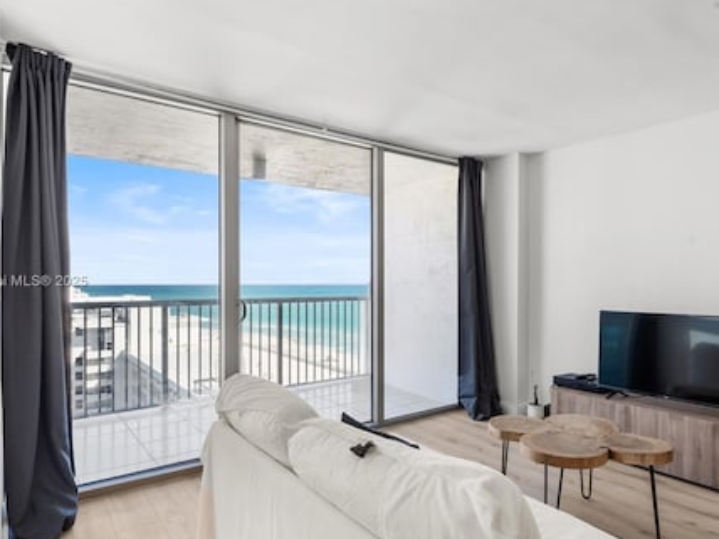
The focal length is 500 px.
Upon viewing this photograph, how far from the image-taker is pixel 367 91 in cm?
304

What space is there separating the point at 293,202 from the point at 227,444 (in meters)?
4.34

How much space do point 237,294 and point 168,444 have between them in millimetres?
1303

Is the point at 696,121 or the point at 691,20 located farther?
the point at 696,121

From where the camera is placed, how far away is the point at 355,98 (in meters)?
3.16

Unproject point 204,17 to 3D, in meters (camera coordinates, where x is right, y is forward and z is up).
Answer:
(-0.67, 2.31, 1.11)

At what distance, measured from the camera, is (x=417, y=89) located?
9.83 ft

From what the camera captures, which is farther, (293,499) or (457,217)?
(457,217)

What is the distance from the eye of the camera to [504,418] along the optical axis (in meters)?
2.79

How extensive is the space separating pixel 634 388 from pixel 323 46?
2.87 metres

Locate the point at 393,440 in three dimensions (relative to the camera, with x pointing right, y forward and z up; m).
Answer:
(0.12, 1.58, -0.55)

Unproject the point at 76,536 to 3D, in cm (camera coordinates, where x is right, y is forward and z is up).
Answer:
(-135, 252, -130)

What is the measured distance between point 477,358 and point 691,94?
2.60 m

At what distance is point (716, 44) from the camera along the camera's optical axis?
89.2 inches

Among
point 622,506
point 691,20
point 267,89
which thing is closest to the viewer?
point 691,20

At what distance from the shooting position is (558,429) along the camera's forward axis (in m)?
2.54

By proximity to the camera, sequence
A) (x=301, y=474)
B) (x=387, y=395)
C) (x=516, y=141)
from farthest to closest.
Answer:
1. (x=387, y=395)
2. (x=516, y=141)
3. (x=301, y=474)

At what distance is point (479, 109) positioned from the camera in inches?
130

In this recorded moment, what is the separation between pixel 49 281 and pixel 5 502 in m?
1.07

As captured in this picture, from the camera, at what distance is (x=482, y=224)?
462 centimetres

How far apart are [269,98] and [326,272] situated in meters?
2.30

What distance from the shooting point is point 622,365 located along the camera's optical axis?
326 centimetres

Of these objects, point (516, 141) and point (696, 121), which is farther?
point (516, 141)
